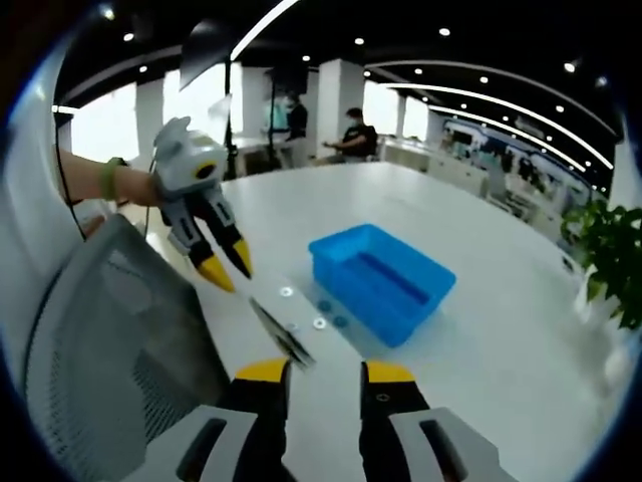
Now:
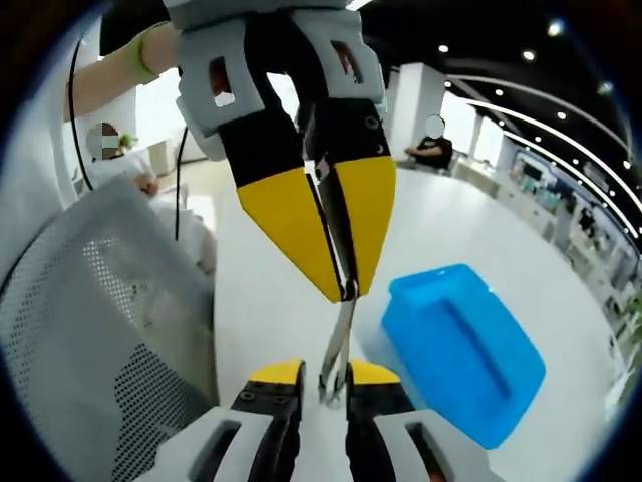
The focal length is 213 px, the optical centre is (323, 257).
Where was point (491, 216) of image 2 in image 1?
[412, 186]
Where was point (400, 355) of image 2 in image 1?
[333, 294]
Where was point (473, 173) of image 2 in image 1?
[402, 152]
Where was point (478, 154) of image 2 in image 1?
[406, 132]
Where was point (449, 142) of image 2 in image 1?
[372, 128]
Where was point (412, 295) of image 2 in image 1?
[332, 252]
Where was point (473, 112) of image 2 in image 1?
[396, 95]
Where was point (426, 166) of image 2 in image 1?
[352, 156]
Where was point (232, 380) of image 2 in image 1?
[222, 335]
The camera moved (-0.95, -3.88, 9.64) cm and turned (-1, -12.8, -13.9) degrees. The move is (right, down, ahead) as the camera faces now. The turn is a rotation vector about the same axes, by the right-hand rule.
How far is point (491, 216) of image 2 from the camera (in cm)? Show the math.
In image 1: (412, 186)
Lens distortion: too large to triangulate
Depth by eye: about 56.1 cm
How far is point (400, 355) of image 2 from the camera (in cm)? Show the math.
In image 1: (333, 294)
Lens distortion: too large to triangulate
Depth by eye: about 17.4 cm
